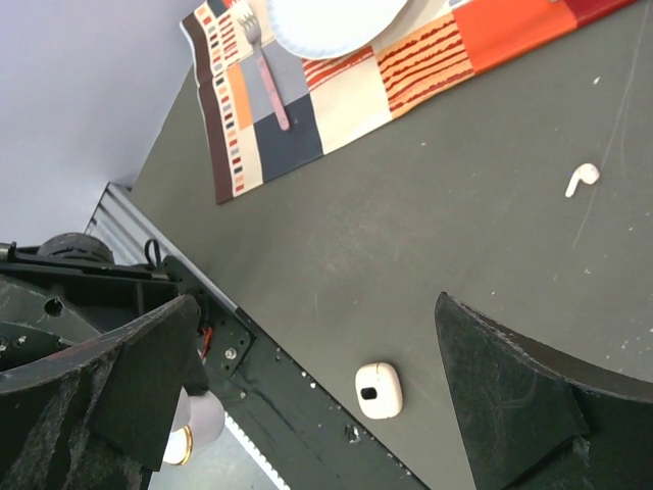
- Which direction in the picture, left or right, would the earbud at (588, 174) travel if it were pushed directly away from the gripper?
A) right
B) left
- A) right
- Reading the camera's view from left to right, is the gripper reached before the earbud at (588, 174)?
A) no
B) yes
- B) yes
